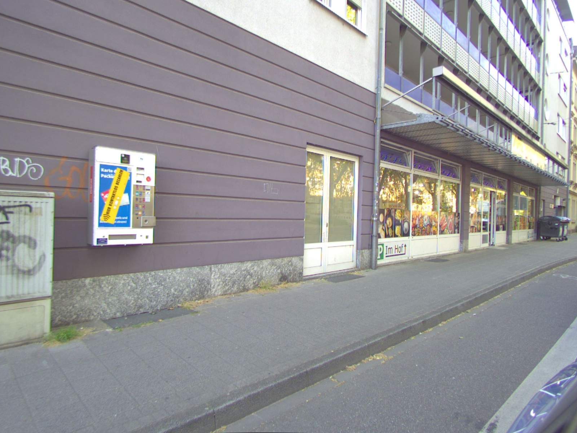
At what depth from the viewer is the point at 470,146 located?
35.4ft

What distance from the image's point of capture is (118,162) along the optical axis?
3828mm

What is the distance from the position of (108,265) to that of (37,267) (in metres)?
0.84

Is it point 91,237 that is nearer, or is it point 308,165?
point 91,237

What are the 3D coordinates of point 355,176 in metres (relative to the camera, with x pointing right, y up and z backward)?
(1.47, 0.84, -8.00)

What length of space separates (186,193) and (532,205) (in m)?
22.1

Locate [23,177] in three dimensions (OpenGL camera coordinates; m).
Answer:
(-2.62, 0.37, -3.37)

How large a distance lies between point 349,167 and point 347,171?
0.11 meters

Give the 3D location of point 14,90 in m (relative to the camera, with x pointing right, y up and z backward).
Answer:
(-2.68, 1.18, -3.31)

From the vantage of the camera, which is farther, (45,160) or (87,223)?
(87,223)

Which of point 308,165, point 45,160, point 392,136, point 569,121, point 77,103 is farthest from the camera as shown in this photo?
point 569,121

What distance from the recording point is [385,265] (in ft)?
28.5

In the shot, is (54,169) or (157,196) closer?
(54,169)

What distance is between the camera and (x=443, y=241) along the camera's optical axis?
38.6 feet

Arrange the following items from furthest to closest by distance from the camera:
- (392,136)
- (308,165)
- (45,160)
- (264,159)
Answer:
(392,136), (308,165), (264,159), (45,160)

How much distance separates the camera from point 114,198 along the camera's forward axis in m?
3.76

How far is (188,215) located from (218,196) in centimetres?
56

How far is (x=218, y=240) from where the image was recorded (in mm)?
5153

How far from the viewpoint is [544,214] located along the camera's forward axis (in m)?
22.5

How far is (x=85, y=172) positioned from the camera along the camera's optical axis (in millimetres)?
3817

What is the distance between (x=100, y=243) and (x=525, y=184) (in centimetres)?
2306

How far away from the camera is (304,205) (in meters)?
6.55

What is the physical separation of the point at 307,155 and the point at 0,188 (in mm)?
4588
